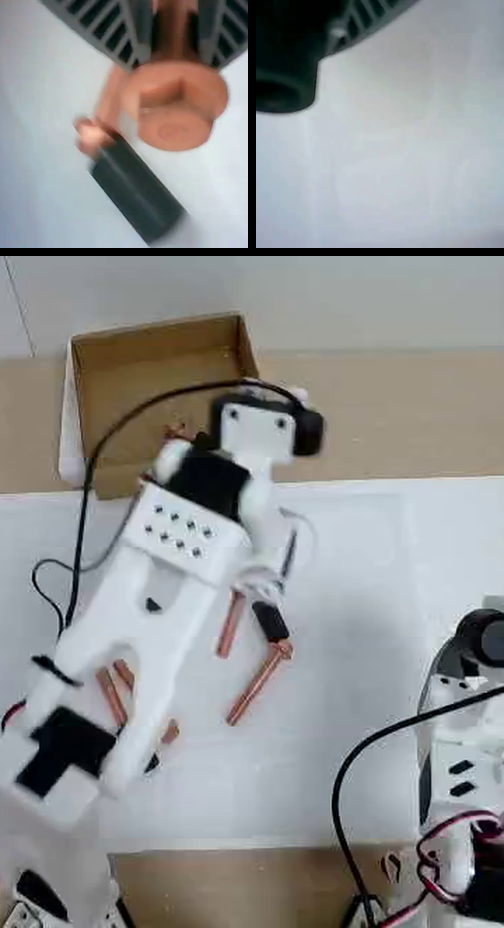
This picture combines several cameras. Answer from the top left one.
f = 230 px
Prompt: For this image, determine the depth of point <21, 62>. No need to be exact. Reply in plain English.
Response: Point <21, 62> is at a depth of 192 millimeters.

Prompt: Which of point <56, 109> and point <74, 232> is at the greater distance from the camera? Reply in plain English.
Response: Of the two, point <56, 109> and point <74, 232>, the farther is point <74, 232>.

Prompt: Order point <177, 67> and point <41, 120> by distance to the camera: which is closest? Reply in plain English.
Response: Between point <177, 67> and point <41, 120>, the one closer to the camera is point <177, 67>.

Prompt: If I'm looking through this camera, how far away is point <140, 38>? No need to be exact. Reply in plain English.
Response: Relative to the camera, point <140, 38> sits at a depth of 72 millimeters.

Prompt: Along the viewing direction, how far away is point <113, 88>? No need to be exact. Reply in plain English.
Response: The camera's distance to point <113, 88> comes out to 191 millimeters.

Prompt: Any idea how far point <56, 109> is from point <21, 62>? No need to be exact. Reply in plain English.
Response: Between point <56, 109> and point <21, 62>, the distance is 48 millimeters.

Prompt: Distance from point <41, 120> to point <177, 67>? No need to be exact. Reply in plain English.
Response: The 3D distance between point <177, 67> and point <41, 120> comes to 169 millimeters.

